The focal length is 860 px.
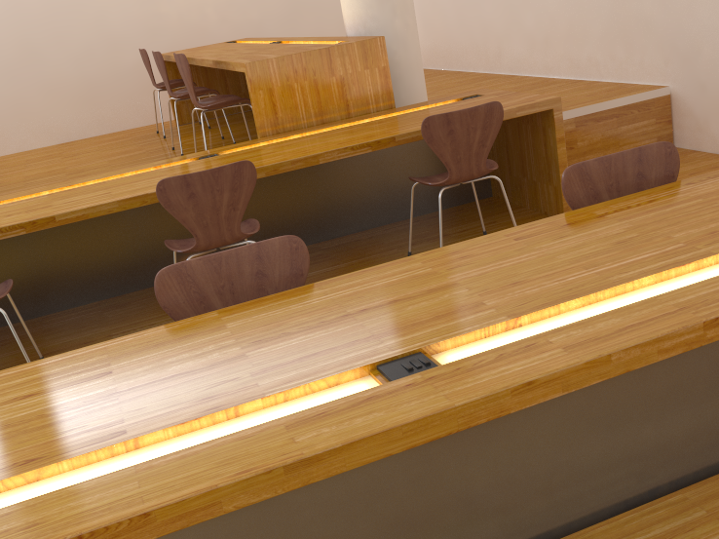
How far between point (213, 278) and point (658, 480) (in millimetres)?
1112

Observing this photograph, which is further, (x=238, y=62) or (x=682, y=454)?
(x=238, y=62)

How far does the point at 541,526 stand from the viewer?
1.52 m

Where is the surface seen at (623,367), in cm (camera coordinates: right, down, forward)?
(45, 17, 148)

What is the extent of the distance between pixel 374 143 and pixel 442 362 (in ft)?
7.56

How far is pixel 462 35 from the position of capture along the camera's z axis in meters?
7.49

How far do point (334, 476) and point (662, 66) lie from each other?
14.9 ft

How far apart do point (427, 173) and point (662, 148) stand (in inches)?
90.9

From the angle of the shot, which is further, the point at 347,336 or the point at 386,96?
the point at 386,96

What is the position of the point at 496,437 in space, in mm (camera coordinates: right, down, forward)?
(227, 277, 1440)

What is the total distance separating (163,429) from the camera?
1.48 m

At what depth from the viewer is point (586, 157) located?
5.07 m

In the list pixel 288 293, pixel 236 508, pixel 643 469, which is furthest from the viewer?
pixel 288 293

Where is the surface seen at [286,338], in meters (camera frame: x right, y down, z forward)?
(-0.15, 0.14, 1.76)

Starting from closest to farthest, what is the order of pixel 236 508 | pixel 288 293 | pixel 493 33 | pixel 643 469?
1. pixel 236 508
2. pixel 643 469
3. pixel 288 293
4. pixel 493 33

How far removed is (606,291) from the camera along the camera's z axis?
5.68 ft

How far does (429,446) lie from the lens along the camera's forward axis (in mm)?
1399

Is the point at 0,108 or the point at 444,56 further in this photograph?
the point at 444,56

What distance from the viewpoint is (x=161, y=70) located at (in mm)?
5621

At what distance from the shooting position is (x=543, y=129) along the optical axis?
13.7ft

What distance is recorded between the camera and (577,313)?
1.70m

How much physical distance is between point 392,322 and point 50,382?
70cm

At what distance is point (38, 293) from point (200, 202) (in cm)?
132
